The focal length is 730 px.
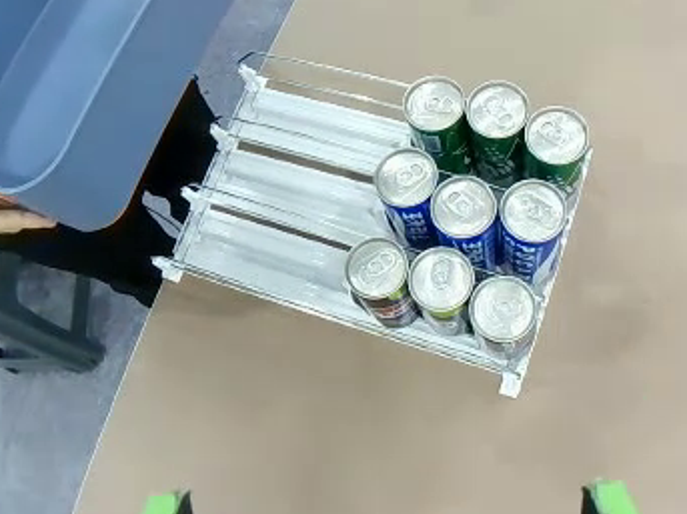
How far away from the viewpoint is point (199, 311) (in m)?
0.724

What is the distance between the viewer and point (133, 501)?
682 mm

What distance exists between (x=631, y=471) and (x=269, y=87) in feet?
1.784

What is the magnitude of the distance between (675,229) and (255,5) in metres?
1.594

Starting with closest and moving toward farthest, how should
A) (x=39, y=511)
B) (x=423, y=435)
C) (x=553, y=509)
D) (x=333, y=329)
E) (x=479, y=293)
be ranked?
(x=479, y=293)
(x=553, y=509)
(x=423, y=435)
(x=333, y=329)
(x=39, y=511)

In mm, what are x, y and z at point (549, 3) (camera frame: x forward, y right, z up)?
(740, 224, 282)

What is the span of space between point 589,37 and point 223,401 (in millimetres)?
537

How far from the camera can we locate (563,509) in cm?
59.5

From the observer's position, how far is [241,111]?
30.53 inches

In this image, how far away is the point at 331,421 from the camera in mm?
664

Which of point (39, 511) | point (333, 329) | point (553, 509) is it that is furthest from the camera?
point (39, 511)

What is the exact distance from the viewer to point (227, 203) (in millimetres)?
747

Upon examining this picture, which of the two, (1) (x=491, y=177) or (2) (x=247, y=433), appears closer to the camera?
(1) (x=491, y=177)

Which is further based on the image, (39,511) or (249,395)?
(39,511)

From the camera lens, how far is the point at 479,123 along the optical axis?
22.17 inches

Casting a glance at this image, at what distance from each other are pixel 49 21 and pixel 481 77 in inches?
17.00

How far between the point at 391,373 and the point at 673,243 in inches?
11.73

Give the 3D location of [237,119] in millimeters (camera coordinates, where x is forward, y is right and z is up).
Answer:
(769, -116, 150)

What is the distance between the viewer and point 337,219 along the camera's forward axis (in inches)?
28.11

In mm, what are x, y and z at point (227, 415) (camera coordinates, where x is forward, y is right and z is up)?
(687, -114, -153)

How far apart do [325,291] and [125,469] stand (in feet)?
0.906

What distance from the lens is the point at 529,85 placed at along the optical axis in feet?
2.352

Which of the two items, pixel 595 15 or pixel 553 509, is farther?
pixel 595 15
